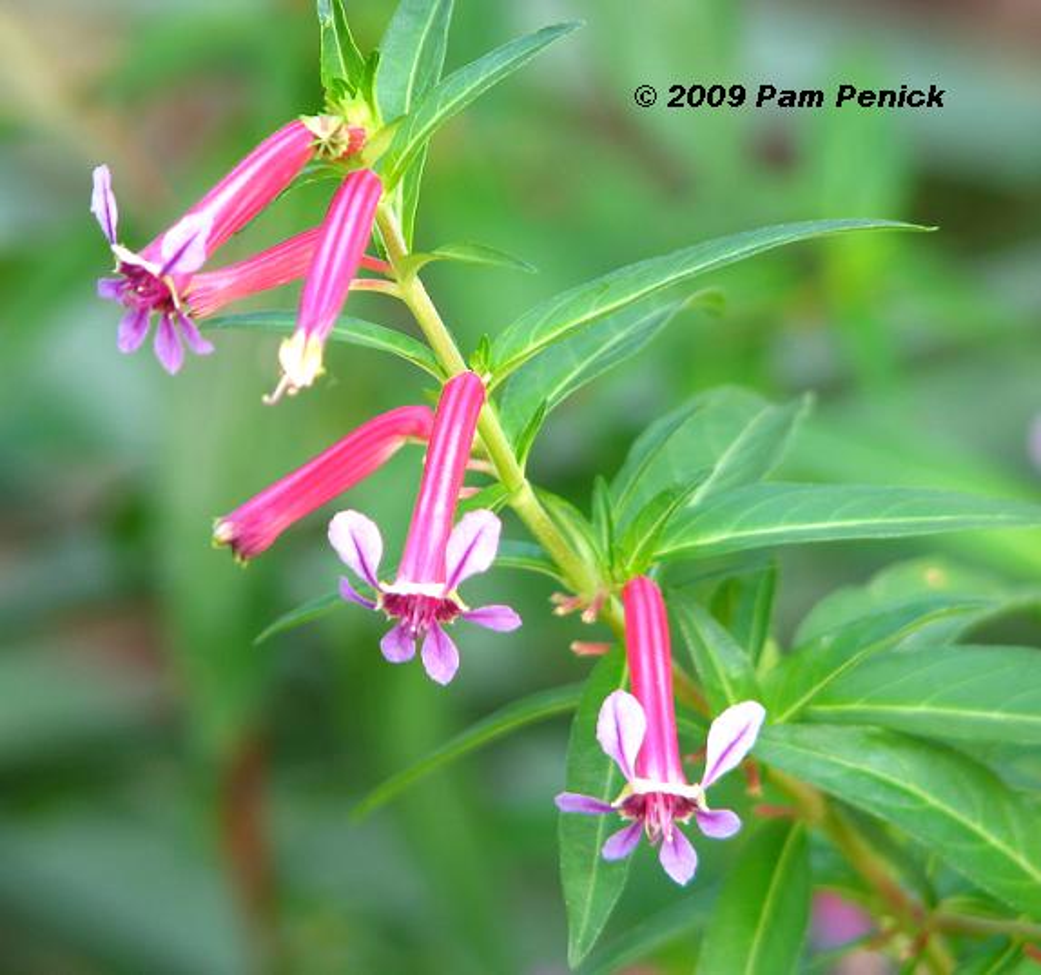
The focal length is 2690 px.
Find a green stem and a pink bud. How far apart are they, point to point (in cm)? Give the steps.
Green stem: at (490, 424), depth ≈ 28.7 cm
Pink bud: at (329, 278), depth ≈ 26.7 cm
Gap in the image plane ≈ 2.1 cm
Depth gap = 28.7 - 26.7 = 2.0 cm
Total distance = sqrt(gap in the image plane^2 + depth gap^2) = sqrt(2.1^2 + 2.0^2) = 2.9 cm
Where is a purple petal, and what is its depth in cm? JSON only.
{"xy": [622, 729], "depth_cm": 26.4}
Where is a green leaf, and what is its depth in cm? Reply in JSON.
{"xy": [651, 281], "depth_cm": 27.7}
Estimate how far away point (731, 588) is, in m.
0.321
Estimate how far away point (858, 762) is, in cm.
28.3
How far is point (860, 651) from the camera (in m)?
0.293
